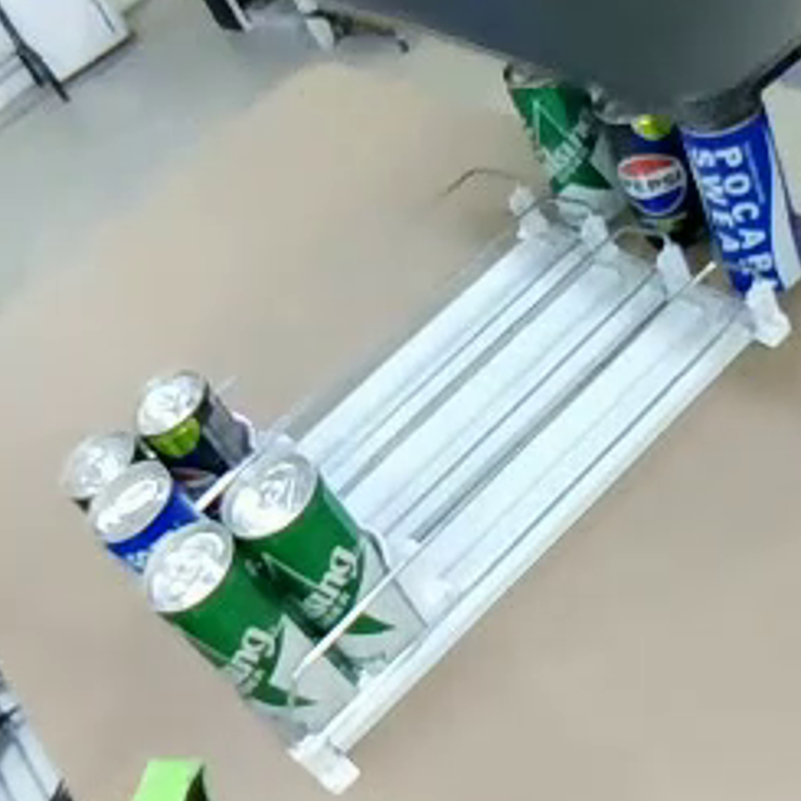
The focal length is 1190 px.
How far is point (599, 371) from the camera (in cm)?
73.7
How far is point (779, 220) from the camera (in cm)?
69.8
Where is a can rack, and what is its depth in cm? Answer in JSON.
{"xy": [482, 433], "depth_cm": 73.4}
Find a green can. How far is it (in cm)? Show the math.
Location: (286, 514)
Edge pixels: (283, 593), (361, 529)
Size in pixels = sqrt((361 - 283)^2 + (593 - 529)^2) = 101 px
Actual size ≈ 5.0 cm
Distance from the camera = focal length * actual size / size in pixels = 1190 * 5.0 / 101 = 58.9 cm
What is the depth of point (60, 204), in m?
3.257
